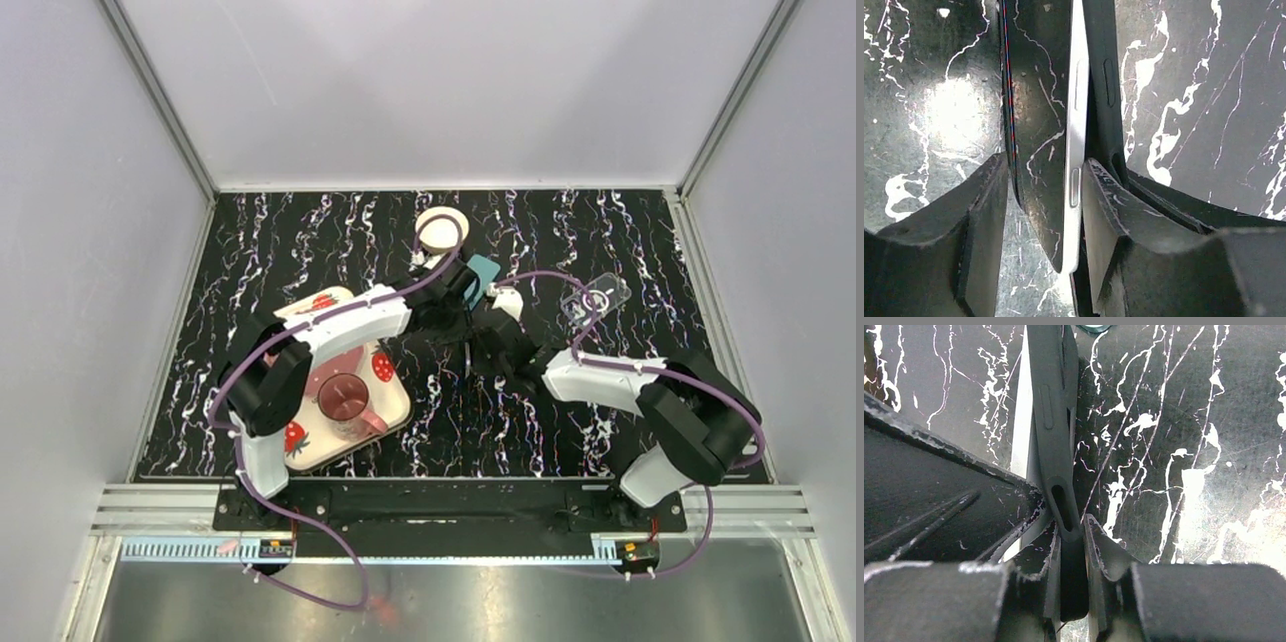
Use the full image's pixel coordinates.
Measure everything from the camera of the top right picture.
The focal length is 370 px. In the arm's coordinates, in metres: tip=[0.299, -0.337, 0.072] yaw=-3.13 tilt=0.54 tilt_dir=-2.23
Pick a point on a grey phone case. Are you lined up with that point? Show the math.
Grey phone case: at (1101, 28)
Going straight down, the gripper lands at: (1040, 156)
Offset right in the picture ≈ 0.018 m
Offset up in the picture ≈ 0.055 m
Picture right, in the arm's axes = (cos(yaw), sin(yaw)) = (cos(-3.13), sin(-3.13)) = (-1.000, -0.012)
Picture up, in the arm's axes = (-sin(yaw), cos(yaw)) = (0.012, -1.000)
Move = offset right * picture right + offset up * picture up = 0.018 * (-1.000, -0.012) + 0.055 * (0.012, -1.000) = (-0.017, -0.055) m
Target = tip + move = (0.299, -0.337) + (-0.017, -0.055) = (0.282, -0.392) m
Distance to move = sqrt((-0.017)^2 + (-0.055)^2) = 0.058 m
Lined up (within 0.02 m)? 0.058 >= 0.02, so no
